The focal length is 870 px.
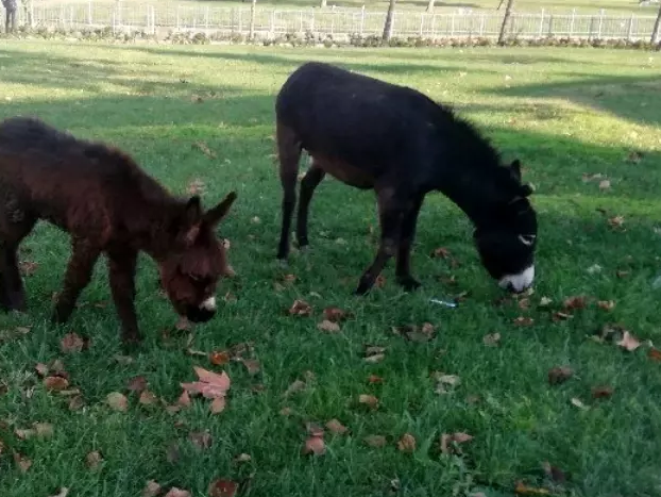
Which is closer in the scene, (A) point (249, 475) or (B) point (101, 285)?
(A) point (249, 475)

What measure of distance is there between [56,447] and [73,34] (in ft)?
111

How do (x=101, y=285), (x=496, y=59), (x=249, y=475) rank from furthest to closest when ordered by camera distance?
(x=496, y=59) → (x=101, y=285) → (x=249, y=475)

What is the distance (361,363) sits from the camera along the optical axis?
17.6ft

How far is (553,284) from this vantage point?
7064 mm

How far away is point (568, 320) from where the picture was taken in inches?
253

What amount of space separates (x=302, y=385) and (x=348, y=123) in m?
2.67

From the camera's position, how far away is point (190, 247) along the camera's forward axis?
4673mm

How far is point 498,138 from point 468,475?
9.65m

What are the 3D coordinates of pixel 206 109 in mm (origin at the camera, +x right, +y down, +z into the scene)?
(-2430, -2718, 16938)

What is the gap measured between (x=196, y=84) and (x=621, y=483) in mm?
18448

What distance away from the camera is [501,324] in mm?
6247

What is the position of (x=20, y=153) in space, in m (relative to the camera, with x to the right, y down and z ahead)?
(-1.91, -0.59, 5.23)

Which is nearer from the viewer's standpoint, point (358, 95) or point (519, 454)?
point (519, 454)

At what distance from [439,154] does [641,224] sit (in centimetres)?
325

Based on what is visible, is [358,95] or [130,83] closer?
[358,95]

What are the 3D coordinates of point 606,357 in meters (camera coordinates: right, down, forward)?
(1.76, 0.70, 5.79)

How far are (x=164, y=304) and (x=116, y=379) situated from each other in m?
1.32

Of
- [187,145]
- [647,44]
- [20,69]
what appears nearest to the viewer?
[187,145]

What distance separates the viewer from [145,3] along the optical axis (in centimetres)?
5184

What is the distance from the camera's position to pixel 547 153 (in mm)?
12481

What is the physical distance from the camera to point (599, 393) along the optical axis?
5204 mm

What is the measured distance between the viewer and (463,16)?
42707 millimetres
